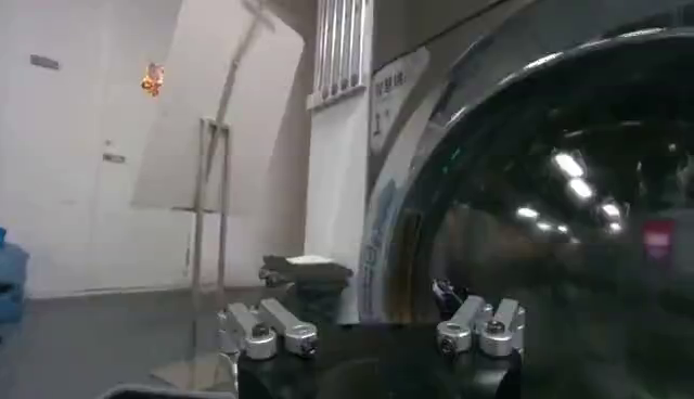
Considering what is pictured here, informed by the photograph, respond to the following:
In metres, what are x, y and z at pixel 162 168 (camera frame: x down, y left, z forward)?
(-0.136, 0.706, 1.322)

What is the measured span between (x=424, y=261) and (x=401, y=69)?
248mm

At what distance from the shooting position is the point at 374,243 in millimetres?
429

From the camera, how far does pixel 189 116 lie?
4.450 feet

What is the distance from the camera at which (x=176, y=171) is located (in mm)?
1362

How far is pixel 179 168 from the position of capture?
4.497 feet

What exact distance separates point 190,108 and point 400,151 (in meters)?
1.204

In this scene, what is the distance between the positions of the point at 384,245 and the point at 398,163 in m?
0.097

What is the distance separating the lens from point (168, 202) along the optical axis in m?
1.365

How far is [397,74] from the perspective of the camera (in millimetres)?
471

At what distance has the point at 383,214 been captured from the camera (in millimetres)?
418

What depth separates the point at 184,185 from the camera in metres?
1.400

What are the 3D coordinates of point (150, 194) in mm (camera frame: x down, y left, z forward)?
(-38, 743, 1308)

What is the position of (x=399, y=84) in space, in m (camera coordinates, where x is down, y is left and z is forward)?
(-0.159, -0.066, 0.465)

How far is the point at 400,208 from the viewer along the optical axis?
1.310 feet
